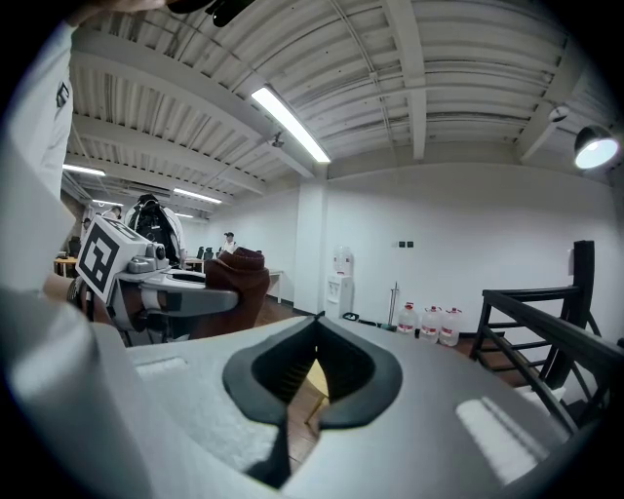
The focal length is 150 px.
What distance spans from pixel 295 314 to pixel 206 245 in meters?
5.40

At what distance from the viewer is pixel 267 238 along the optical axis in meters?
3.52

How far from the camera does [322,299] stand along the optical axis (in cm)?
241.6

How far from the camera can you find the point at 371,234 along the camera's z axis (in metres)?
2.17

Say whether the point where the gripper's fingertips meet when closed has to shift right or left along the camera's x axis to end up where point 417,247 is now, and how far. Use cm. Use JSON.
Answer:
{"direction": "right", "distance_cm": 142.8}

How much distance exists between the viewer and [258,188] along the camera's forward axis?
3568 millimetres

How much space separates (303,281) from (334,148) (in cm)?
234.9

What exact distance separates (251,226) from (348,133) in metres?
3.35

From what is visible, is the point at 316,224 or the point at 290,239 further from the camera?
the point at 290,239

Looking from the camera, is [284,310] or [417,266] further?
[284,310]

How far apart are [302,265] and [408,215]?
1.89 metres

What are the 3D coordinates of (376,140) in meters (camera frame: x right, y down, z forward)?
(0.949, -1.617, 1.862)

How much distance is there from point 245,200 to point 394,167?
4218 mm

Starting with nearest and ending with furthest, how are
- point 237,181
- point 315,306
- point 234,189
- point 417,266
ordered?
point 417,266 < point 315,306 < point 237,181 < point 234,189

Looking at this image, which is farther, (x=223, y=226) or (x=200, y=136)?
(x=223, y=226)

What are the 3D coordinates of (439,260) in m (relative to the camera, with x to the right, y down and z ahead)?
(1.656, 0.187, 1.609)

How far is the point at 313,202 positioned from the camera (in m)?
2.62

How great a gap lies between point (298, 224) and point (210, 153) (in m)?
2.40

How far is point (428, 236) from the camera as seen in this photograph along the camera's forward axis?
1711mm

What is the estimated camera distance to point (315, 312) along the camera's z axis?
92.86 inches

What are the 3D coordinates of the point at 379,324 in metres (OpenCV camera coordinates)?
(0.976, 1.161, 1.949)

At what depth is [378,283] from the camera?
2043mm

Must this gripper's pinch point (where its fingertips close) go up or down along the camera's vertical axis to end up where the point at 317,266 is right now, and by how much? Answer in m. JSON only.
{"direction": "down", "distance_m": 0.280}

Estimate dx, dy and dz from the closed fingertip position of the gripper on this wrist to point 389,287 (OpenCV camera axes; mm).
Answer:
(1089, 545, 1843)

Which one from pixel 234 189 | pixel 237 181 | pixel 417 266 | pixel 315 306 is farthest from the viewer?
pixel 234 189

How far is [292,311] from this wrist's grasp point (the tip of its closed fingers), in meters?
2.87

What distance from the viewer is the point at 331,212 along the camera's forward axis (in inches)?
101.49
